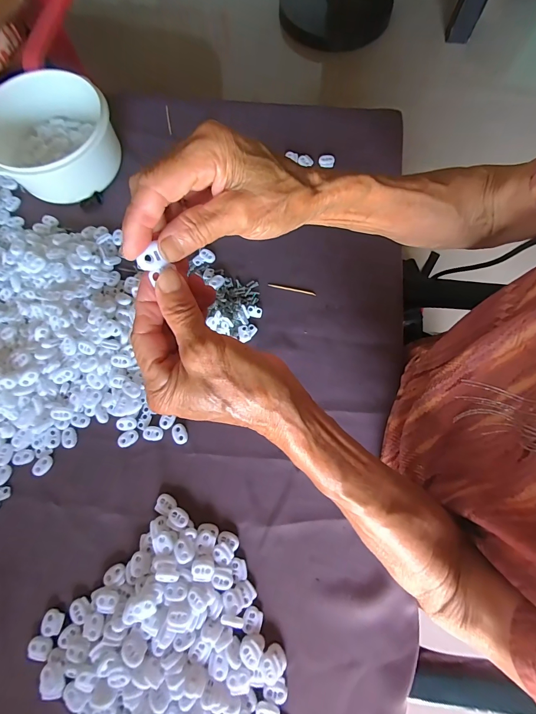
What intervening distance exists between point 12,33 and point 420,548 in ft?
3.000

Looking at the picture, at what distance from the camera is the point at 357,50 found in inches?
46.45

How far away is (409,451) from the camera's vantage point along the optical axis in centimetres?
33.6

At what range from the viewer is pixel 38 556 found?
0.369 meters

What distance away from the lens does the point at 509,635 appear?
7.75 inches

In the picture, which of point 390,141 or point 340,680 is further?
point 390,141

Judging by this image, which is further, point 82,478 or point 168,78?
point 168,78

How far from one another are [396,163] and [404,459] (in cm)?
40.0

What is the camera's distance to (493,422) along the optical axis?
0.270m

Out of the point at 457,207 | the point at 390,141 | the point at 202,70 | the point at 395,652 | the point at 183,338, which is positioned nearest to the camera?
the point at 183,338

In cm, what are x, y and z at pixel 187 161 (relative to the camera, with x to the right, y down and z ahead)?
(-4.1, -10.0, 16.6)

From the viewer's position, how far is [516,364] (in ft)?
0.818

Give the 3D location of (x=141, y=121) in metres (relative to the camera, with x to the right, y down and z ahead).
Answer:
(-0.188, -0.352, 0.483)

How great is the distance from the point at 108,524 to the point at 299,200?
37.5cm

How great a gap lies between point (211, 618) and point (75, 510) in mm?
180

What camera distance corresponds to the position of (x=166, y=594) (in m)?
0.341

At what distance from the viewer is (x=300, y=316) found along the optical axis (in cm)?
42.6

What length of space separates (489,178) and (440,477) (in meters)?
0.263

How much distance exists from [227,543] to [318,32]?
1575 mm

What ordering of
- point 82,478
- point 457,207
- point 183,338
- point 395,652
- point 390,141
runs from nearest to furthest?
point 183,338
point 457,207
point 395,652
point 82,478
point 390,141

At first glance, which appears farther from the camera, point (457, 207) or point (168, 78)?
point (168, 78)

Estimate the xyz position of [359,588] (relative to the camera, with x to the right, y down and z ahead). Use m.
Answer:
(0.092, 0.231, 0.352)

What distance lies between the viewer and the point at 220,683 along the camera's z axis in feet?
1.084
